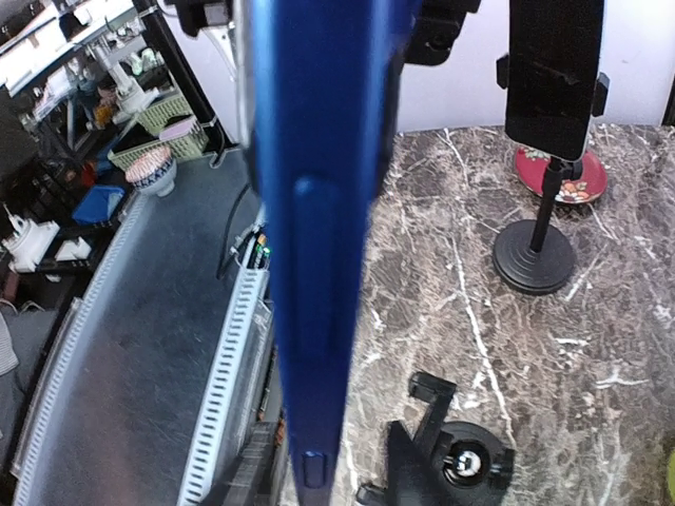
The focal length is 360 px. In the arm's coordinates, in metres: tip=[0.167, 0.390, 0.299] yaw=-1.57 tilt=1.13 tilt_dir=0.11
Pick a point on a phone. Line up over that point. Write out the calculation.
Phone: pixel (556, 36)
Where the gripper would land: (328, 437)
Gap right in the image ≈ 0.165 m
Gap up in the image ≈ 0.209 m
Image right, in the arm's axes = (cos(yaw), sin(yaw)) = (cos(-1.57), sin(-1.57)) = (0.001, -1.000)
Image up, in the arm's axes = (-sin(yaw), cos(yaw)) = (1.000, 0.001)
Move = gap right × image right + gap up × image up = 0.165 × (0.001, -1.000) + 0.209 × (1.000, 0.001) = (0.209, -0.165) m
New position = tip + move = (0.167, 0.390) + (0.209, -0.165) = (0.376, 0.225) m
Length of the move = √(0.209² + (-0.165)²) = 0.266 m
Lined up already (within 0.02 m)? 0.266 ≥ 0.02, so no
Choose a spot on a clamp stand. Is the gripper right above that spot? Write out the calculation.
Clamp stand: pixel (533, 255)
Where the gripper would land: (328, 437)
Gap right in the image ≈ 0.194 m
Gap up in the image ≈ 0.229 m
Image right, in the arm's axes = (cos(yaw), sin(yaw)) = (cos(-1.57), sin(-1.57)) = (0.001, -1.000)
Image up, in the arm's axes = (-sin(yaw), cos(yaw)) = (1.000, 0.001)
Move = gap right × image right + gap up × image up = 0.194 × (0.001, -1.000) + 0.229 × (1.000, 0.001) = (0.229, -0.194) m
New position = tip + move = (0.167, 0.390) + (0.229, -0.194) = (0.396, 0.196) m
Length of the move = √(0.229² + (-0.194)²) = 0.300 m
Lined up (within 0.02 m)? 0.300 ≥ 0.02, so no
